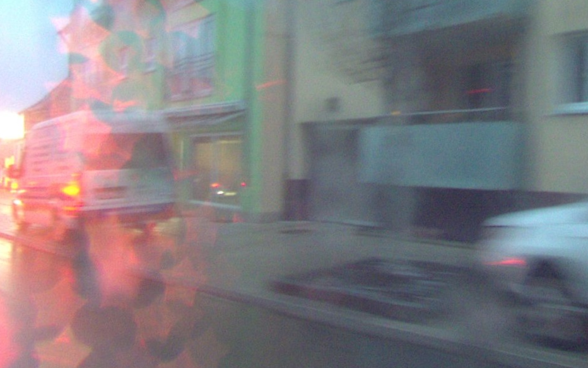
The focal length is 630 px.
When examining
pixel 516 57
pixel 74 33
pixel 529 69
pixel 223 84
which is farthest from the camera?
pixel 74 33

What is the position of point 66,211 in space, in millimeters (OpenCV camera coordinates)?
(-4260, 491, 12607)

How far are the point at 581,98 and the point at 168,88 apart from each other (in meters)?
13.2

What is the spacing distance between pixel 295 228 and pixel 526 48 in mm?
6431

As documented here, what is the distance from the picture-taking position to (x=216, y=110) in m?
16.8

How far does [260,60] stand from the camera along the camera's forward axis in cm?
1543

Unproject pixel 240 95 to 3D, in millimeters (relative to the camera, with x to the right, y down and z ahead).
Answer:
(-1323, -2188, 16213)

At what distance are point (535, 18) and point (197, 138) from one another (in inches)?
433

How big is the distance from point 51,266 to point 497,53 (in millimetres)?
10277

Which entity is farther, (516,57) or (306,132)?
(306,132)

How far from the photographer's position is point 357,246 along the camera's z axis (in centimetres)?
1121

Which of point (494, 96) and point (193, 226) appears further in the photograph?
point (193, 226)

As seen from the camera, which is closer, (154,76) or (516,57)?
(516,57)

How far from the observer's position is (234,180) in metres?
16.4

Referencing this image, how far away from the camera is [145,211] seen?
13018mm

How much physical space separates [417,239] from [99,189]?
611cm

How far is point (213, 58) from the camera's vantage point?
17205 mm

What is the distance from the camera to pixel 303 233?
43.8 ft

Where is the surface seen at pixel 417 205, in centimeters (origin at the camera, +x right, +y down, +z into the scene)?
(246, 42, 1235)

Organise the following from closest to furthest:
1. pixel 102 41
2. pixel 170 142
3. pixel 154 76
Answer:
1. pixel 170 142
2. pixel 154 76
3. pixel 102 41

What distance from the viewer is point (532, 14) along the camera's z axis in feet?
33.1

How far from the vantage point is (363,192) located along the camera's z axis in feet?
46.6

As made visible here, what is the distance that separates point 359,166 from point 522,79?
4798 millimetres
